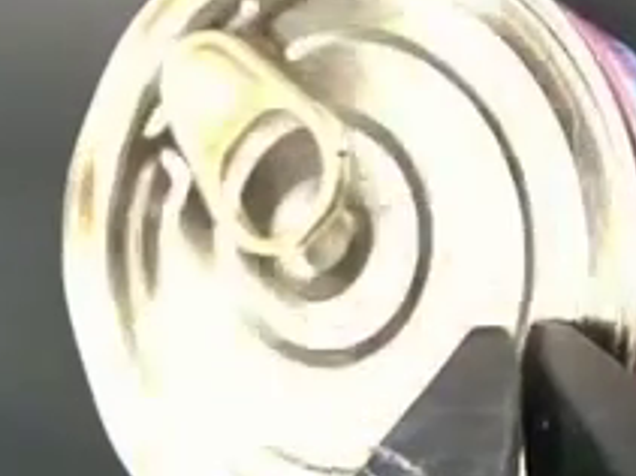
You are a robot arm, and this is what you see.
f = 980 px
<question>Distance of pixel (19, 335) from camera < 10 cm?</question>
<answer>no</answer>
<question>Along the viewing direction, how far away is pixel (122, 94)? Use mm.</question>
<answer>135 mm</answer>
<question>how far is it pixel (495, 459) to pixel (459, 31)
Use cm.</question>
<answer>6 cm</answer>
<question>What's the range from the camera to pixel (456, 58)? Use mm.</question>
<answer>113 mm</answer>
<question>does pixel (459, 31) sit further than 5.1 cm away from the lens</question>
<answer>yes</answer>
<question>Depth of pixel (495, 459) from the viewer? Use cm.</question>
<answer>7 cm</answer>
